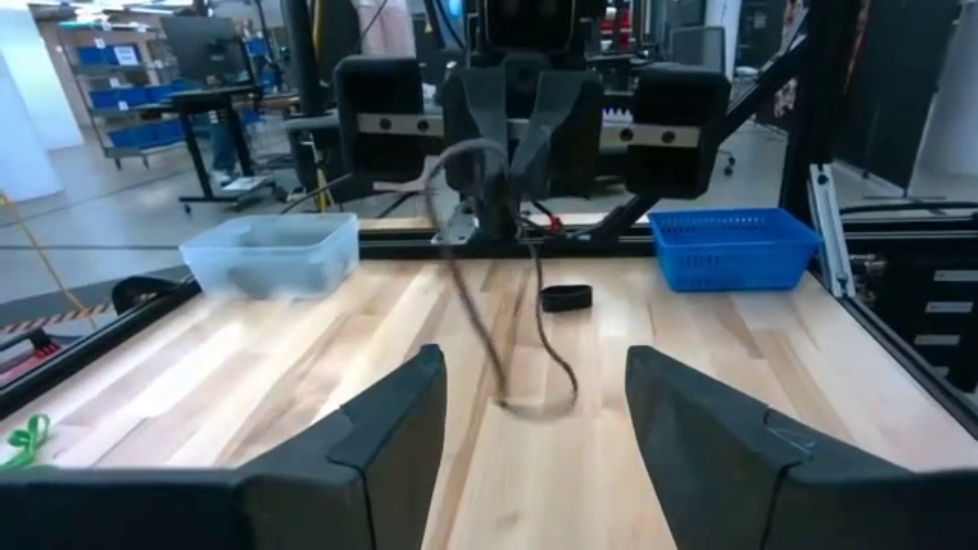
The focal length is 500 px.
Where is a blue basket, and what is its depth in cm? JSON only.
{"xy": [741, 249], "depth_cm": 48.5}
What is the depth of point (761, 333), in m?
0.44
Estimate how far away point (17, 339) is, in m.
1.44
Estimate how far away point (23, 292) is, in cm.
282.2
